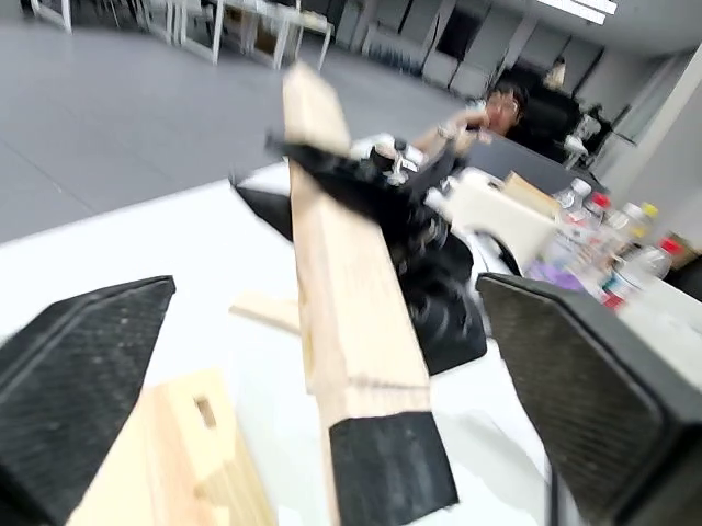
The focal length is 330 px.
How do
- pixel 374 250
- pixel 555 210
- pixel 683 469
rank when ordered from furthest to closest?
pixel 555 210 → pixel 374 250 → pixel 683 469

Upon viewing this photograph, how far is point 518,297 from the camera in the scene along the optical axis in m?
0.079

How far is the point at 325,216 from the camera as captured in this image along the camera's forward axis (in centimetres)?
13.0

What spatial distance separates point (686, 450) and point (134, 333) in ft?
0.337

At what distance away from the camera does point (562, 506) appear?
353mm

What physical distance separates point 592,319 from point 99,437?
0.325 feet

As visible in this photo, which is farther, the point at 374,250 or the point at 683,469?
the point at 374,250

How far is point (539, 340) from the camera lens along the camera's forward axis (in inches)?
2.82

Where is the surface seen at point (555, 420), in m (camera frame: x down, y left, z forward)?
(0.029, -0.041, 0.066)

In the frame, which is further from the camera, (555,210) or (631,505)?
(555,210)

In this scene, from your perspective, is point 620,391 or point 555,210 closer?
point 620,391

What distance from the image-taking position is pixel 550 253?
75.2 cm

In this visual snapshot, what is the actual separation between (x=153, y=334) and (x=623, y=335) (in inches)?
4.06

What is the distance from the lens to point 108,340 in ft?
0.234

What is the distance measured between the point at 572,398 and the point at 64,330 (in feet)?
0.310

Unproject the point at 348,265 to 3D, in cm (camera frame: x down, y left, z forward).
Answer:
(-0.4, 0.0, 11.8)

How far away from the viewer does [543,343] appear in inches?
2.77

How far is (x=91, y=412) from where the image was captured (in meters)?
0.066

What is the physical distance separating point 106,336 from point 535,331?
9.3 centimetres

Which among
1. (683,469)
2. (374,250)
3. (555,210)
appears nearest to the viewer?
(683,469)

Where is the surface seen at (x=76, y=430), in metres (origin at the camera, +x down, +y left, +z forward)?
(0.029, 0.050, 0.061)

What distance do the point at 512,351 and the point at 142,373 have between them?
91mm

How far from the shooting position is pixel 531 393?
0.074 metres
